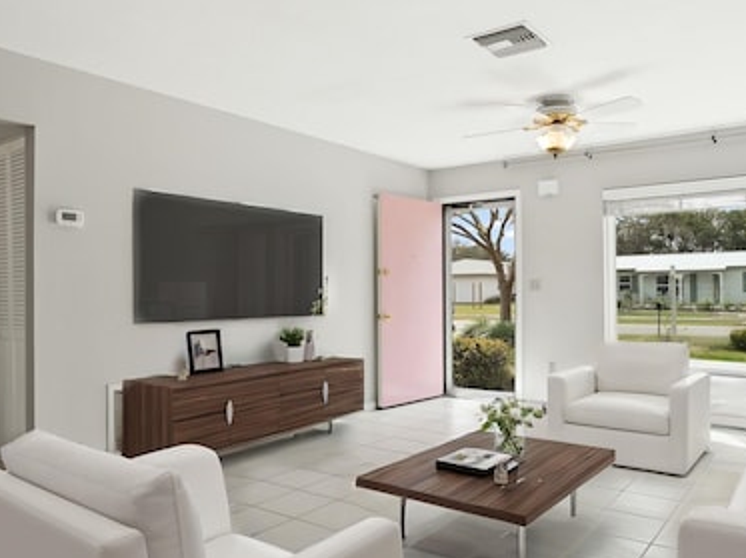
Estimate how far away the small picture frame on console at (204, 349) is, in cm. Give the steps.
Opposite edges: (204, 329), (204, 372)
True span ≈ 31.6 cm
Span in the image = 372 - 329 = 43 px
Focal length ≈ 620 px
Depth = focal length * true span / span in the image = 620 * 31.6 / 43 = 455.6 cm
